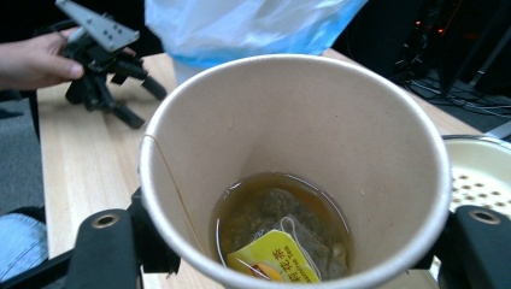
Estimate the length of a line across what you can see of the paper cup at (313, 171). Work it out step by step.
Actual span ≈ 7.9 cm
Opposite edges: (140, 171), (450, 171)
Span in pixels = 450 - 140 = 310 px
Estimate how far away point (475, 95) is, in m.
1.779
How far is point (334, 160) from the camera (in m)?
0.124
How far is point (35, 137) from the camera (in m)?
1.306
